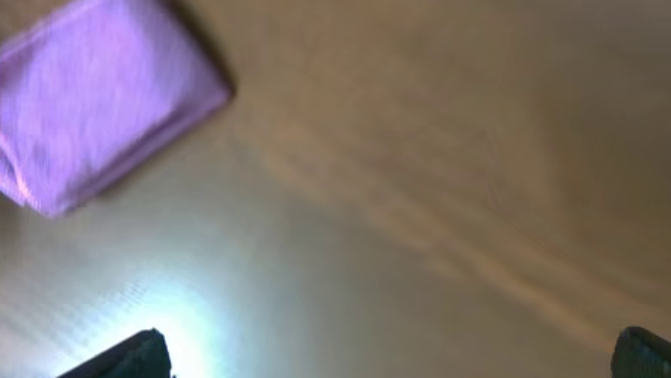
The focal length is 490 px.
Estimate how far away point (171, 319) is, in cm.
33.8
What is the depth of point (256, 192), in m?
0.35
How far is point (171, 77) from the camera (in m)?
0.32
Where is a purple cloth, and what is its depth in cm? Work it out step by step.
Pixel: (102, 83)
Edge pixels: (29, 31), (127, 169)
Apparent size = √((127 − 29)² + (169 − 31)²) = 169 px
Actual size ≈ 10.8 cm
Depth = focal length × actual size ÷ apparent size = 490 × 10.8 ÷ 169 = 31.3 cm
